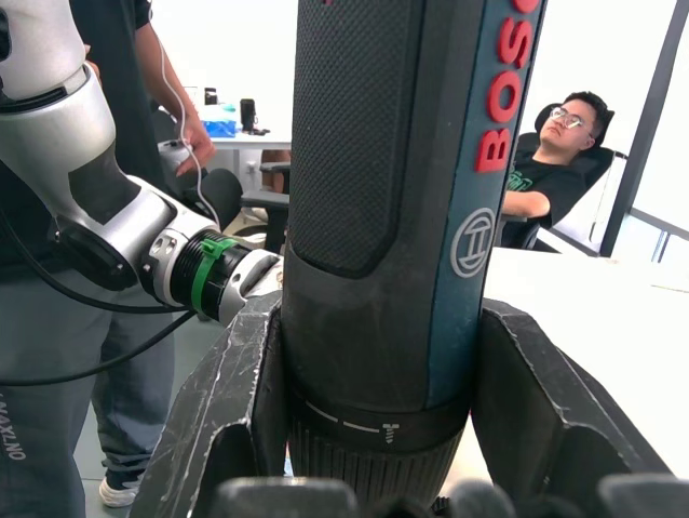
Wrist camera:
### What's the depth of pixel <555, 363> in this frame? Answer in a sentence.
It's roughly 65 mm from the lens.

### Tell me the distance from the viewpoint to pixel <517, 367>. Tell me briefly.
Depth: 67 mm.

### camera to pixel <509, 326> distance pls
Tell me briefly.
73 mm or so.

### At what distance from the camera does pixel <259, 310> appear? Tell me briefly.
82 mm.

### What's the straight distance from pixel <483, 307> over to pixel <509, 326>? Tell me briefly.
7 mm

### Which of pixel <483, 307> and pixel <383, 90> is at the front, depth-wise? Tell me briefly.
Pixel <383, 90>, I think.

